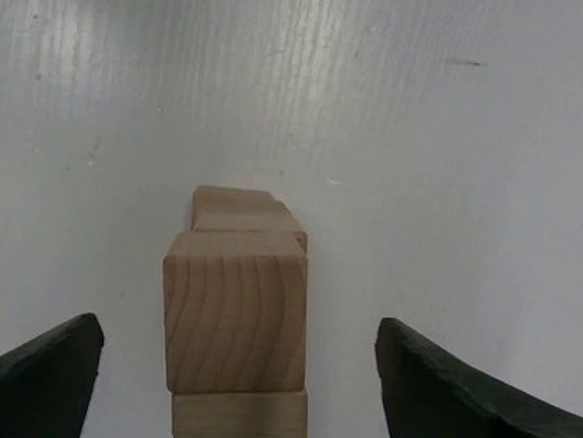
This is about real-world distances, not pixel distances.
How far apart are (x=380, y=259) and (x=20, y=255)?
0.500 ft

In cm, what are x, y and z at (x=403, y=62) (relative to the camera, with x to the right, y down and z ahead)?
(4.4, -6.2, 22.7)

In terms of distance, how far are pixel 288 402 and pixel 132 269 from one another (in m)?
0.132

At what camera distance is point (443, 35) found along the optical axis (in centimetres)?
22.7

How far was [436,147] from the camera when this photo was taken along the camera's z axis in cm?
23.3

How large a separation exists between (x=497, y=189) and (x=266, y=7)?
12.1 centimetres

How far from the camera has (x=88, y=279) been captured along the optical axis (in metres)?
0.226

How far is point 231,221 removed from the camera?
151mm

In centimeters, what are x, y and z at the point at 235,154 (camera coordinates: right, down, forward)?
(-2.3, -2.6, 22.5)

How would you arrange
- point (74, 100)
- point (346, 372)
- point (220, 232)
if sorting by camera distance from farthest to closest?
point (346, 372)
point (74, 100)
point (220, 232)

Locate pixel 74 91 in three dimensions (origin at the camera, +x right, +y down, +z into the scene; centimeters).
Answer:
(-8.5, -5.0, 21.5)

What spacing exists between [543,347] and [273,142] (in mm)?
154

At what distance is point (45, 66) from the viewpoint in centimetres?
21.2

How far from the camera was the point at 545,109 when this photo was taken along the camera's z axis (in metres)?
0.236

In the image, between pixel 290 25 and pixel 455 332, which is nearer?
pixel 290 25

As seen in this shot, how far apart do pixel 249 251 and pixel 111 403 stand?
0.160m

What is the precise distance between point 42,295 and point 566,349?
0.772ft

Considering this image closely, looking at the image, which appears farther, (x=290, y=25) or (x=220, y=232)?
(x=290, y=25)

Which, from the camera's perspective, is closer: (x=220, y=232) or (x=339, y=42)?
(x=220, y=232)

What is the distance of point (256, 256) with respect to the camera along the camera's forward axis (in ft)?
0.365

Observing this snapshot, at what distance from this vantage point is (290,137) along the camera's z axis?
227 mm

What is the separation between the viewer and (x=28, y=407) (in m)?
0.098

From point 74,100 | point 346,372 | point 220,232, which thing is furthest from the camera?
point 346,372
